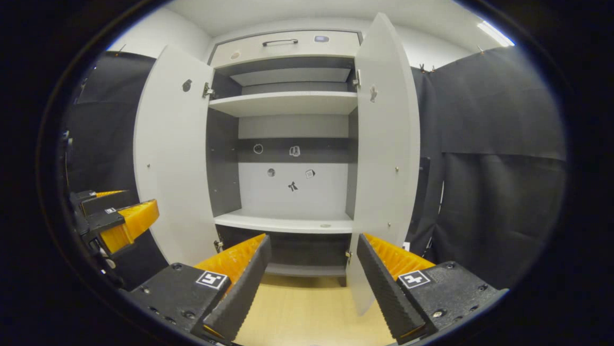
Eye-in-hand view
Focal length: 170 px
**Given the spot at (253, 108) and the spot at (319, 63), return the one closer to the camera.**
the spot at (319, 63)

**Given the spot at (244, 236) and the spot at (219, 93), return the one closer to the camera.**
the spot at (219, 93)

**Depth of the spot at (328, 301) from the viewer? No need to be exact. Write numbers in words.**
fifty-one centimetres

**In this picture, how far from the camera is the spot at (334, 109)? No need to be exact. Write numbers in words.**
fifty-seven centimetres

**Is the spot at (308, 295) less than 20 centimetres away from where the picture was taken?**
no

